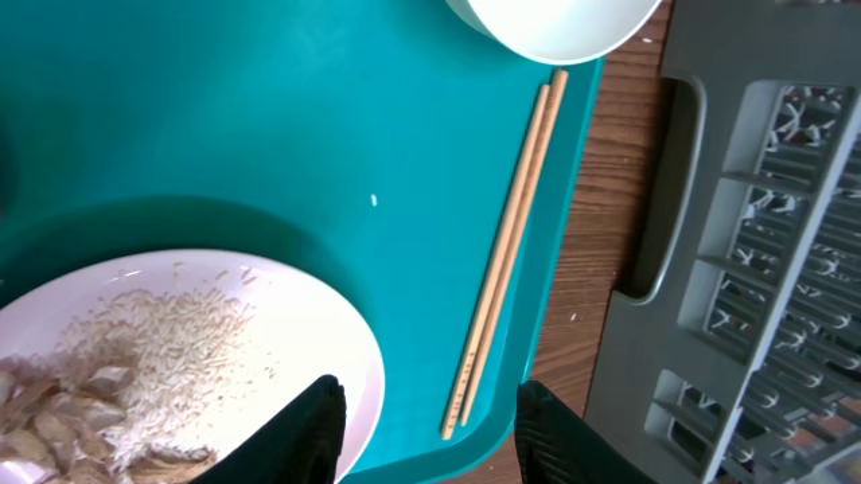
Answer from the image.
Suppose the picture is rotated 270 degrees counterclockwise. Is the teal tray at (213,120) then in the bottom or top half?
Top.
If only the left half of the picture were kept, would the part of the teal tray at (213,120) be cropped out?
No.
